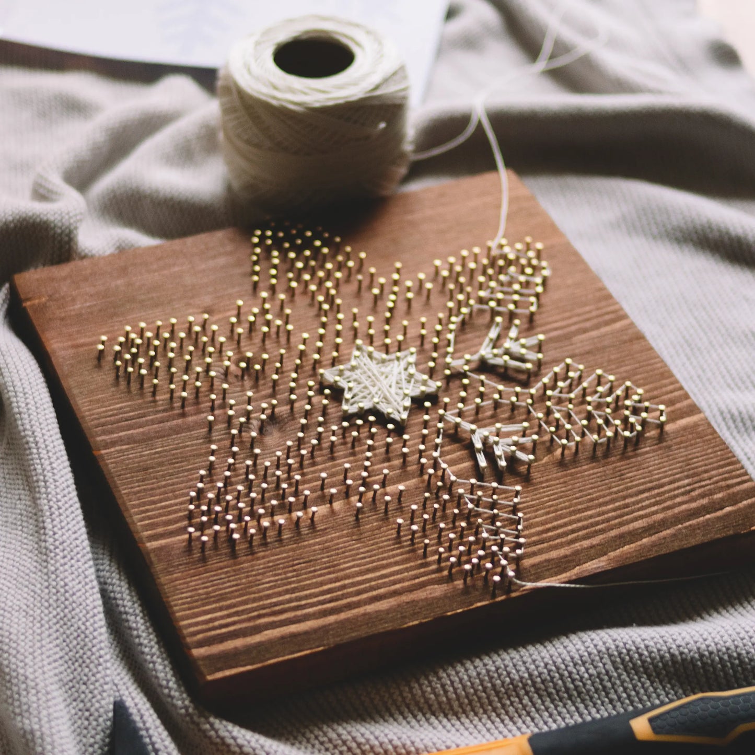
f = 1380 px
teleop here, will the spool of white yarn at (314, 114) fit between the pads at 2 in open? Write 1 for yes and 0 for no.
0
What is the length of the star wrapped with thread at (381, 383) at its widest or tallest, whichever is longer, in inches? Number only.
1.5
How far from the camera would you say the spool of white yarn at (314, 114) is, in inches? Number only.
18.5
